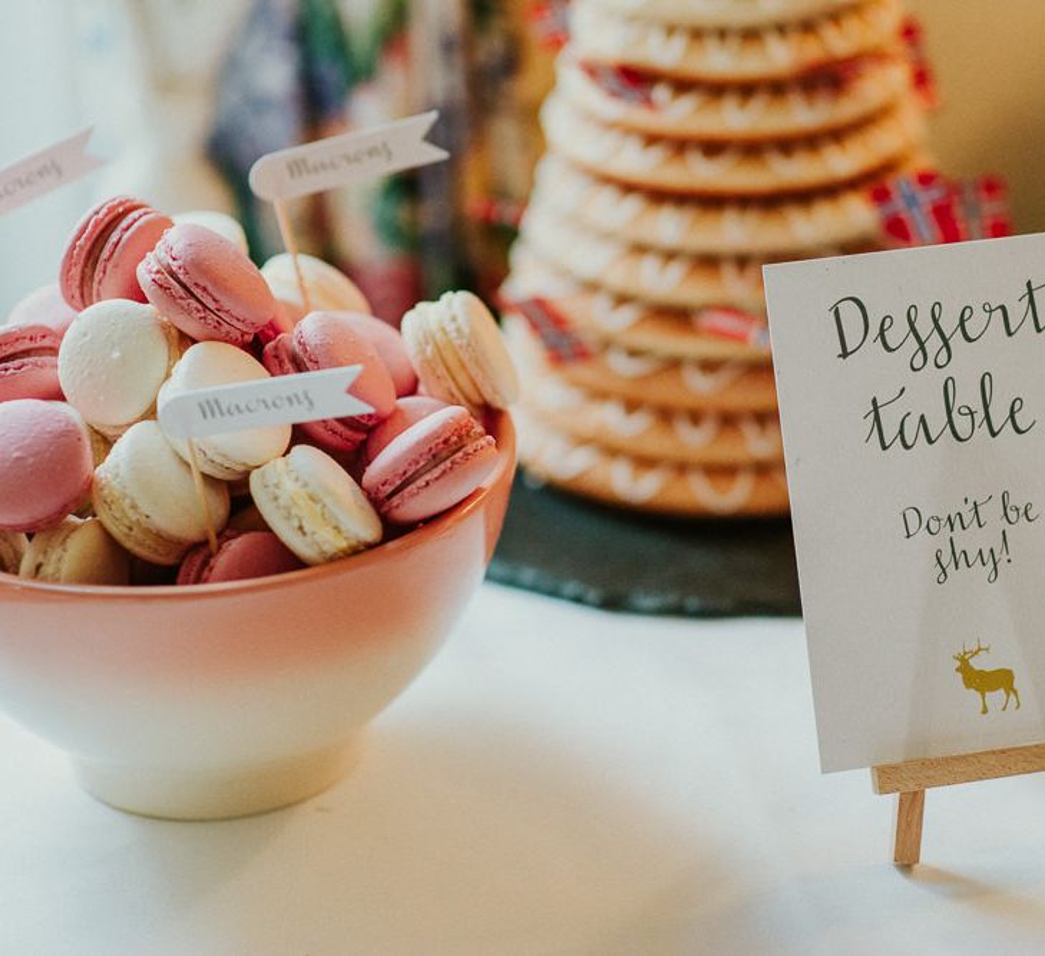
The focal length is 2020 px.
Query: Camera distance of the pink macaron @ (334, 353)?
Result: 64 centimeters.
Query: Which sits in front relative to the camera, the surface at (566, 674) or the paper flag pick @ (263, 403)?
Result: The paper flag pick @ (263, 403).
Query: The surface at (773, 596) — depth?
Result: 83 centimeters.
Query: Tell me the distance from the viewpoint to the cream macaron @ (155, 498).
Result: 62 centimeters.
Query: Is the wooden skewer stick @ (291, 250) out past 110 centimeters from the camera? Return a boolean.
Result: False
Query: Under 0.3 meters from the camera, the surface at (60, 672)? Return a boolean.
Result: False
